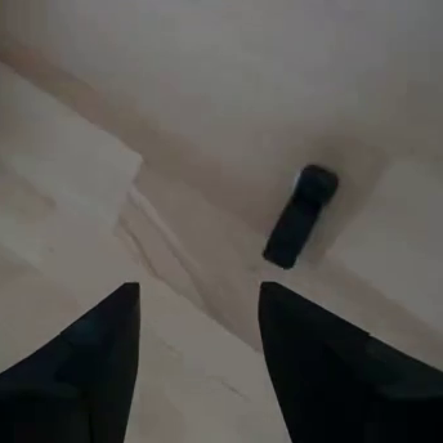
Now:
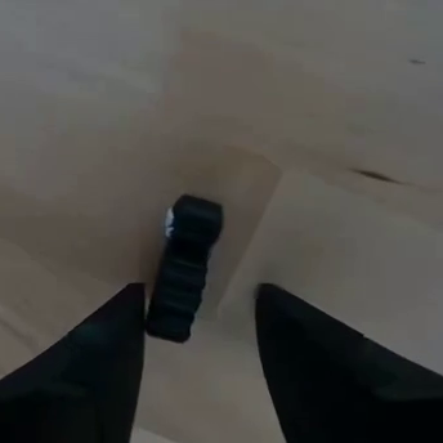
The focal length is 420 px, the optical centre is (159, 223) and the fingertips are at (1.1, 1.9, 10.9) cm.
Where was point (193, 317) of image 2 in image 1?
[299, 252]
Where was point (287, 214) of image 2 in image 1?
[391, 191]
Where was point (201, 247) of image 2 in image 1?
[315, 203]
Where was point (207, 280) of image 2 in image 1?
[315, 227]
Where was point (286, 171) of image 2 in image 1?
[395, 158]
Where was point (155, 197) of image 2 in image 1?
[291, 163]
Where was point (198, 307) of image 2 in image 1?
[304, 245]
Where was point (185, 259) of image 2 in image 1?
[303, 207]
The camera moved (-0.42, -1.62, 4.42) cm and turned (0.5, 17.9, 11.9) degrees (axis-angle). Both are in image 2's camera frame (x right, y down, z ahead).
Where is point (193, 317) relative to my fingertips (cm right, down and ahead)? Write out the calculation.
Same point in image 1: (299, 252)
Lens distortion: small
Corrected for the turn = (299, 252) rotated by (-0.5, -17.9, -11.9) degrees = (167, 239)
Parallax in y = 239 - 317 = -78 px
Pixels from centre = 239 - 223 = 16 px
Depth = (focal length · move down - pixels from centre · move ahead) / parallax = (420 · (-1.62) - 16 · 4.42) / (-78) = (-680.4 - 70.72) / (-78) = -751.12 / (-78) = 9.6 cm
Right of the camera = (x - centre x) · depth / focal length = (193 - 159) · 9.6 / 420 = 0.8 cm
Down from the camera = (y - centre y) · depth / focal length = (317 - 223) · 9.6 / 420 = 2.1 cm
From the fingertips = (right, down, depth) - fingertips = (0.8, 2.1, 9.6) - (1.1, 1.9, 10.9) = (-0.3, 0.2, -1.3) cm
Between the fingers? yes
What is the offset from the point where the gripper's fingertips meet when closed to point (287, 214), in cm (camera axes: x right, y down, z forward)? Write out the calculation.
Same point in image 1: (391, 191)
Lens distortion: small
Corrected for the turn = (391, 191) rotated by (-0.5, -17.9, -11.9) degrees = (232, 168)
Parallax in x = 232 - 287 = -55 px
Pixels from centre = 232 - 159 = 73 px
Depth = (focal length · move right - pixels from centre · move ahead) / parallax = (420 · (-0.42) - 73 · 4.42) / (-55) = (-176.4 - 322.66) / (-55) = -499.06 / (-55) = 9.1 cm
Right of the camera = (x - centre x) · depth / focal length = (287 - 159) · 9.1 / 420 = 2.8 cm
Down from the camera = (y - centre y) · depth / focal length = (214 - 223) · 9.1 / 420 = -0.2 cm
From the fingertips = (right, down, depth) - fingertips = (2.8, -0.2, 9.1) - (1.1, 1.9, 10.9) = (1.7, -2.1, -1.8) cm
Between the fingers? no
